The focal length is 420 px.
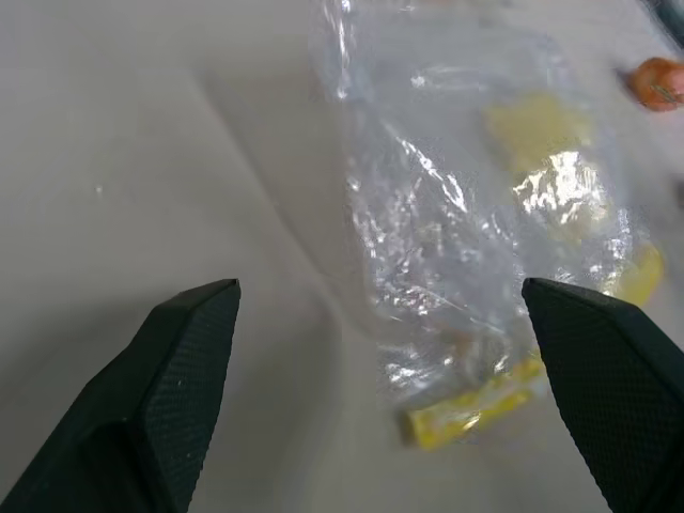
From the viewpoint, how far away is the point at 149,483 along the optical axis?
0.199ft

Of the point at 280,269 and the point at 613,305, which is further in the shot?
the point at 280,269

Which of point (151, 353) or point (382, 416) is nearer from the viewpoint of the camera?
point (151, 353)

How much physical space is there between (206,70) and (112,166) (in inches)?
2.12

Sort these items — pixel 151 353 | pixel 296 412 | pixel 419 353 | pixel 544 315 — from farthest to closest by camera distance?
1. pixel 419 353
2. pixel 296 412
3. pixel 544 315
4. pixel 151 353

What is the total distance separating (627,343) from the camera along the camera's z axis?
6.6 centimetres

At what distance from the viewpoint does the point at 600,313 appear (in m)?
0.074

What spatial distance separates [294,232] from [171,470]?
0.086m

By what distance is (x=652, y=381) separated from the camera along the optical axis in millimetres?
61

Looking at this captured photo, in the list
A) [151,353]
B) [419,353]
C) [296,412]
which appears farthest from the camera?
[419,353]

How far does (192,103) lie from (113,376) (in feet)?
0.355

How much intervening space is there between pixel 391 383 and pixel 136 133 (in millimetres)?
111

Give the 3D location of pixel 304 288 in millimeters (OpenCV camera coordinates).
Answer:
(-11, 8, 133)

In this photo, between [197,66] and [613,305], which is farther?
[197,66]

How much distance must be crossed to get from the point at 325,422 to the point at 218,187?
7.8 cm

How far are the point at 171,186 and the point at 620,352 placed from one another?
0.117 meters

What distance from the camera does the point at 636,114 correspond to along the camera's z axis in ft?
1.302

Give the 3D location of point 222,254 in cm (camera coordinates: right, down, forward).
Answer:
(-3.4, -0.2, 12.4)

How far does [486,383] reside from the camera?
5.89 inches

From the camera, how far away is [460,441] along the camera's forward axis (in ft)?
0.452

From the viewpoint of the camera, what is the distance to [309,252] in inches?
5.45

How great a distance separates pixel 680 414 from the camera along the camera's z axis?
0.186 feet

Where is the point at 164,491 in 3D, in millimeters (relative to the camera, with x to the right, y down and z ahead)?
(-26, 34, 62)
